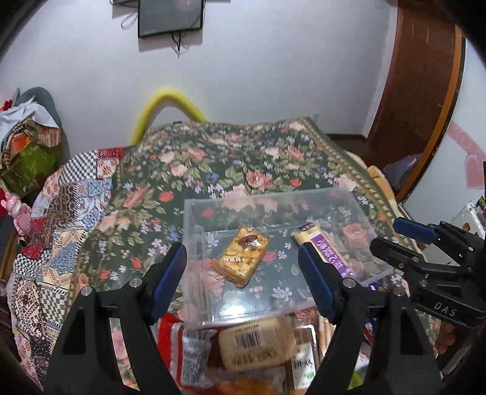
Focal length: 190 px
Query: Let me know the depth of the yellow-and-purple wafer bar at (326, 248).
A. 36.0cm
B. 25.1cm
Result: B.
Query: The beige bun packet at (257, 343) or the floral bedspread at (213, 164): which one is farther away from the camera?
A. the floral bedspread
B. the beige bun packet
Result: A.
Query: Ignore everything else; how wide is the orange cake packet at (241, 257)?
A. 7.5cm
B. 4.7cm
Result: B.
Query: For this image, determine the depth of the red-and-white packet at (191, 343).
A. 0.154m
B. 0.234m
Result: A.
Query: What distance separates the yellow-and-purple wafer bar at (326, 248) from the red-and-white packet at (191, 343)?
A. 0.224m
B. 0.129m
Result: A.
